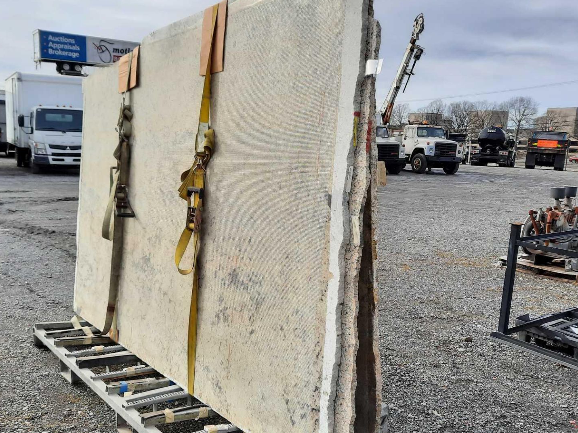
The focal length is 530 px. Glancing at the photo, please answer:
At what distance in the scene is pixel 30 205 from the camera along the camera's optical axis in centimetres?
1002

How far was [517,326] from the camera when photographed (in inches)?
144

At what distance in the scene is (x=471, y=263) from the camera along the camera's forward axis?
21.9 ft

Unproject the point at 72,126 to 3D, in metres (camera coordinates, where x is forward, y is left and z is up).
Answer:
(16.01, 6.63, 2.78)

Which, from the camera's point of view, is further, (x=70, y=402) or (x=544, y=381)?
(x=544, y=381)

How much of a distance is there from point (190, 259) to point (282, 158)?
2.42 ft

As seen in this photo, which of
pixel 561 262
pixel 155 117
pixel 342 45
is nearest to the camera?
pixel 342 45

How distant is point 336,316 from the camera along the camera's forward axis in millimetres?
1720

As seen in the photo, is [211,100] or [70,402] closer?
[211,100]

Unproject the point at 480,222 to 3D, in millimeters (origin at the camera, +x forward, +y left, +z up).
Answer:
(10170, -3579, -126)

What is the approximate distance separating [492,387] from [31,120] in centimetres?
1631

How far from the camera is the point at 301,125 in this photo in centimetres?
185

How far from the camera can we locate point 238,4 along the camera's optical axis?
2130mm

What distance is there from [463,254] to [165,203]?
554 cm

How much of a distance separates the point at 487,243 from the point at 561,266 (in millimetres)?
1808

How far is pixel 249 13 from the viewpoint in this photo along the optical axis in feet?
6.77

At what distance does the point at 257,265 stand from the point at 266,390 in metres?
0.48

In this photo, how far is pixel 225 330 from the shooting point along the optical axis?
2186mm

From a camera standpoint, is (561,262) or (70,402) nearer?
(70,402)

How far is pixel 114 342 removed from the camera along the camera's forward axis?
330cm

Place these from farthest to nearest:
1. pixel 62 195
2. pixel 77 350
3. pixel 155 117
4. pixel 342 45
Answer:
pixel 62 195 > pixel 77 350 > pixel 155 117 > pixel 342 45

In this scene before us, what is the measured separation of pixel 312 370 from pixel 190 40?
1542mm

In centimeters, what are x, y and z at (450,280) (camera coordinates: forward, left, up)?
(577, -173, -69)
